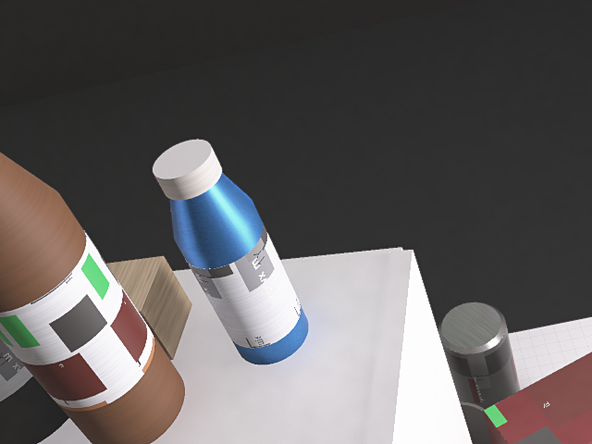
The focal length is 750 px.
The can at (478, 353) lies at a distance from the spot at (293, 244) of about 60.5 in.
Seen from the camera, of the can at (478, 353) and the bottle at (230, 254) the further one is the can.
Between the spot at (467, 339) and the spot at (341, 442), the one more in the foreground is the spot at (341, 442).
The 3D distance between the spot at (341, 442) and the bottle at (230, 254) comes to 4.2 in.
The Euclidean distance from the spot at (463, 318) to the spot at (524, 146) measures 63.5 in.
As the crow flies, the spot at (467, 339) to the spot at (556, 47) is 83.7 in.
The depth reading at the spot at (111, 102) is 134.7 in.
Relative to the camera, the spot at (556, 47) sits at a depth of 101.6 in.
